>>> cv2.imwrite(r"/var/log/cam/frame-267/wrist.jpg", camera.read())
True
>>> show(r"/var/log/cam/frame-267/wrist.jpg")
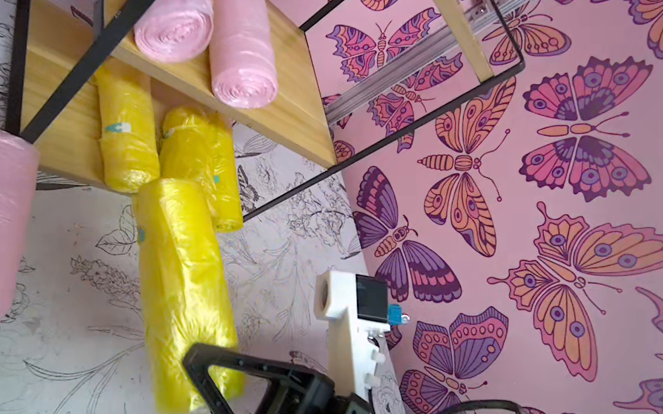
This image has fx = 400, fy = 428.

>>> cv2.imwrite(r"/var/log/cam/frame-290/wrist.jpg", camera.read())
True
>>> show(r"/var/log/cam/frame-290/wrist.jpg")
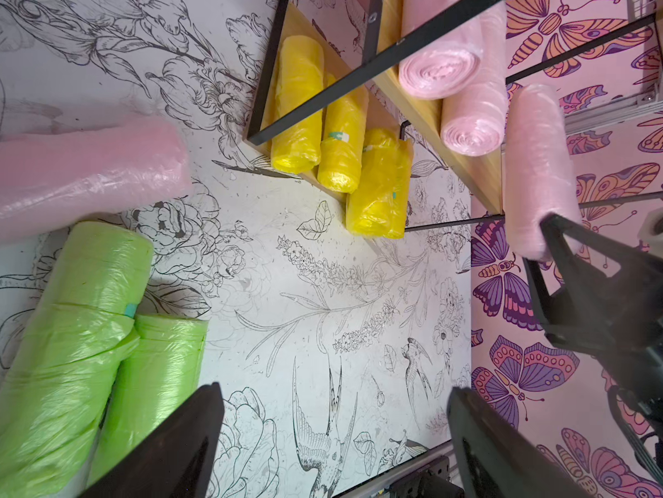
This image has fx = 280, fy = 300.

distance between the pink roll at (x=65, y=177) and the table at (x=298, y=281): 22.2 cm.
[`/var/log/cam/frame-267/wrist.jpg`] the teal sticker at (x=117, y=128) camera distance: 37.3 cm.
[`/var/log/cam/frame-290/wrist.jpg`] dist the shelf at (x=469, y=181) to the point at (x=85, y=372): 35.4 cm.
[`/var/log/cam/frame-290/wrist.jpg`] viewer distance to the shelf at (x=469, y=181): 30.3 cm.
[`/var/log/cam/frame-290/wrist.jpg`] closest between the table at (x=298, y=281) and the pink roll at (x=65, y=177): The pink roll.
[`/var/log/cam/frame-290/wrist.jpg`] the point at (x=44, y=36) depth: 20.1 cm.
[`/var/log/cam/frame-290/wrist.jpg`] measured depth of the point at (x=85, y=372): 16.8 cm.
